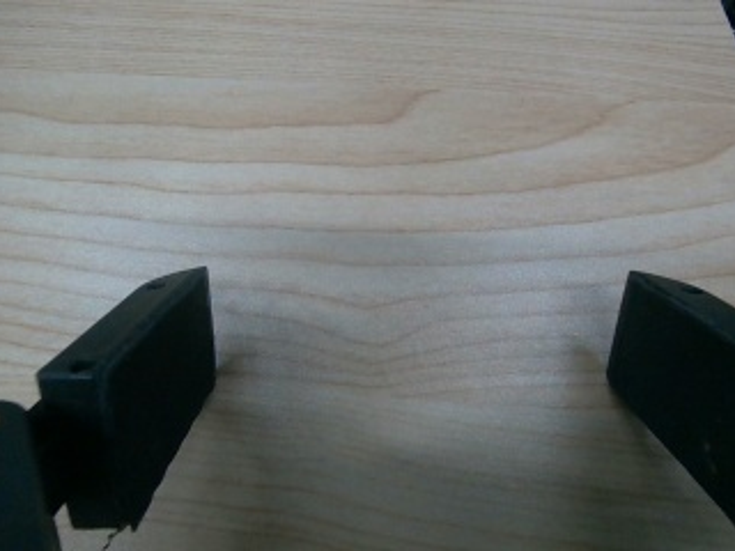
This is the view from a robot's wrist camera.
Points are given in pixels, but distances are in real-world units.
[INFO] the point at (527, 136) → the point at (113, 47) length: 0.123 m.
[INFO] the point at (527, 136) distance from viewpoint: 0.131 m.
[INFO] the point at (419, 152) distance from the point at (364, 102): 0.023 m.
